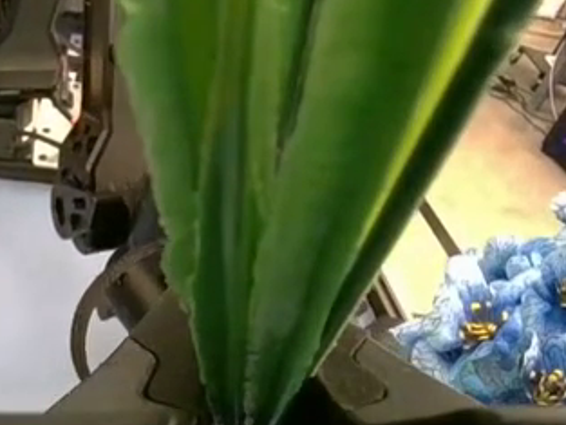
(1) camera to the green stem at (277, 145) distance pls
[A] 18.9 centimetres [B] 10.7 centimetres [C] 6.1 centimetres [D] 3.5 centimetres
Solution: [C]
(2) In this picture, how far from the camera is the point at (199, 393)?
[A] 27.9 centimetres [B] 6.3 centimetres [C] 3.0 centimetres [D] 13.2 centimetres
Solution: [B]
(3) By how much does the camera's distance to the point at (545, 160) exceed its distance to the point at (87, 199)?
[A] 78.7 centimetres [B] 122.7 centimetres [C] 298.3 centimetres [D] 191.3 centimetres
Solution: [C]
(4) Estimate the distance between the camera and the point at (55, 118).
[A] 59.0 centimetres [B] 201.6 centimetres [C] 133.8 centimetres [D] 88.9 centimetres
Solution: [A]
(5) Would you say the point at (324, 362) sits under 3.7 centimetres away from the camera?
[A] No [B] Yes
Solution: [A]
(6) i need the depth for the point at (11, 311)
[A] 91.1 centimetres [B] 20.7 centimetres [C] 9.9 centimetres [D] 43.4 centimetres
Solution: [D]
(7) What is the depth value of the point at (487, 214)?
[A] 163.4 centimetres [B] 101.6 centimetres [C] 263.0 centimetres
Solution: [C]
